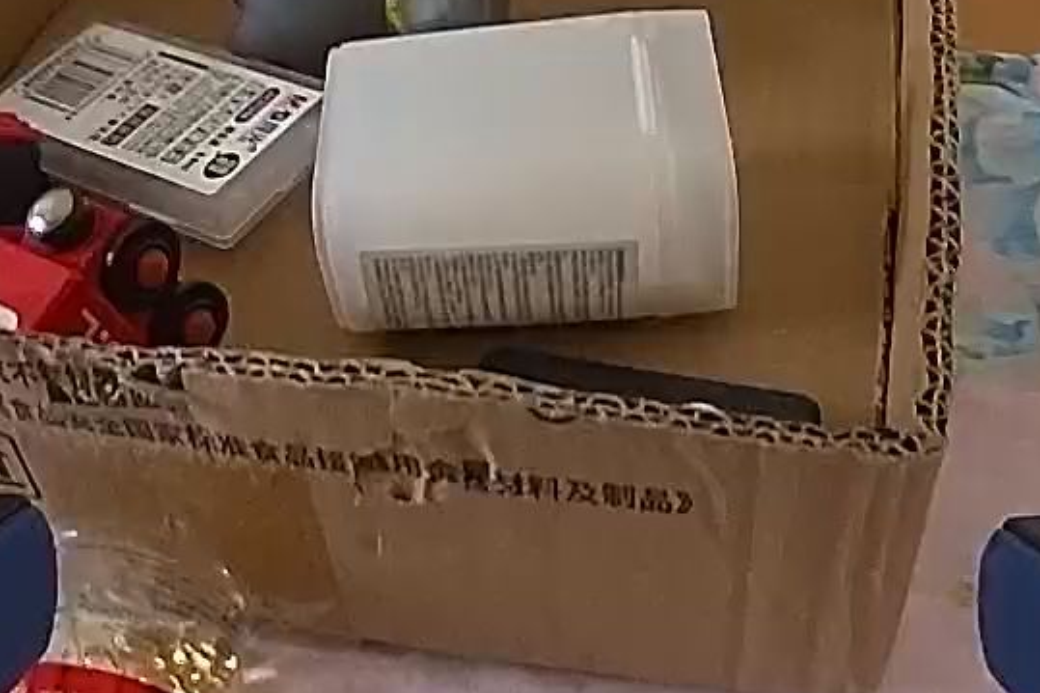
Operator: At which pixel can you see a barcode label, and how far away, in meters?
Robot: [168, 128], 0.335 meters
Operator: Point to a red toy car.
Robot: [72, 273]
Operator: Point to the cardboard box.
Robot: [284, 466]
